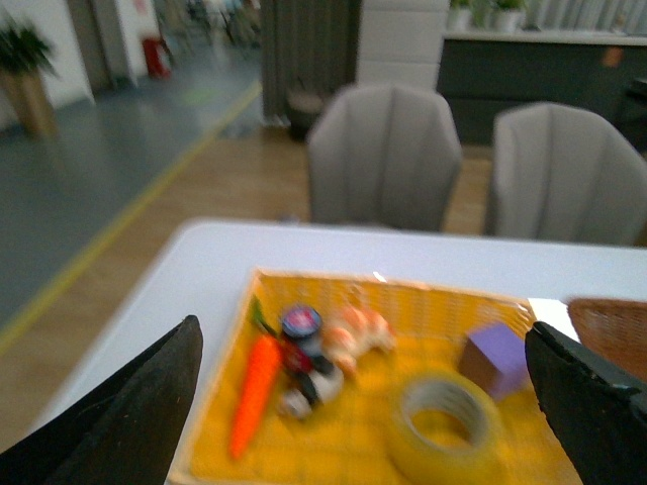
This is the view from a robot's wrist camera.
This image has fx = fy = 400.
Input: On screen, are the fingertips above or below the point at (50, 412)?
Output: Above
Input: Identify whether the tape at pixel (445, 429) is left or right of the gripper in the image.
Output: right
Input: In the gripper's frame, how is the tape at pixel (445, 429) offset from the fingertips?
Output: 11.6 centimeters to the right, then 29.5 centimeters down, then 18.3 centimeters forward
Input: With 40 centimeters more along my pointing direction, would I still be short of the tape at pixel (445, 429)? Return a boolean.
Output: False
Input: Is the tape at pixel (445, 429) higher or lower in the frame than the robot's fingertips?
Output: Lower
